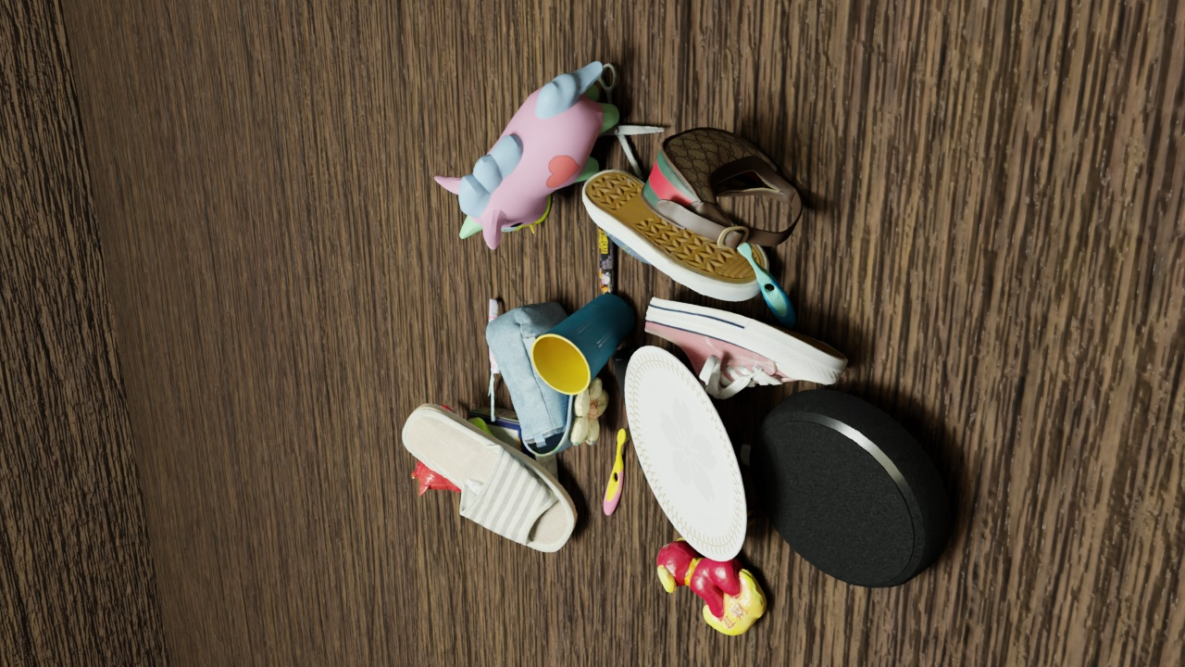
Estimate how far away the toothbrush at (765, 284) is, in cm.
82.2
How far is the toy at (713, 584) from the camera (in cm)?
97.5
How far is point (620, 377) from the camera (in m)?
1.019
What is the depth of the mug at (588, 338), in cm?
98.3
